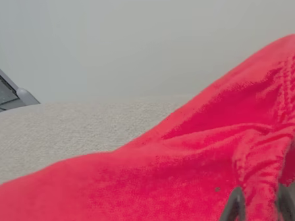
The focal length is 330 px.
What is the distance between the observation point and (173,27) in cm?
58.1

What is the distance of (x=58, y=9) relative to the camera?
699 mm

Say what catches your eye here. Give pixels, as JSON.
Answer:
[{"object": "gathered waistband", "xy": [262, 193]}]

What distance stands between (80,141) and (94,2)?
1.274ft

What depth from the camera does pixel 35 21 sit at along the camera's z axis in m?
0.756

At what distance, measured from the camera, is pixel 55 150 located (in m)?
0.321

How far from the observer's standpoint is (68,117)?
1.250ft

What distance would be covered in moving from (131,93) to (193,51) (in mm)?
215

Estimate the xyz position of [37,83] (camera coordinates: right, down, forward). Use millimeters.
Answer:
(-252, -59, 927)

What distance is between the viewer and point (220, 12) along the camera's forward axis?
0.513 m

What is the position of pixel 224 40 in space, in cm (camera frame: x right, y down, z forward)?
(12.2, -11.5, 54.2)

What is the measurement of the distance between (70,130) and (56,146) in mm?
23

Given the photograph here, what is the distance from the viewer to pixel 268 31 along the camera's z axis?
48.5 cm

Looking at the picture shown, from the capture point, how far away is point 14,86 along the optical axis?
3.210ft
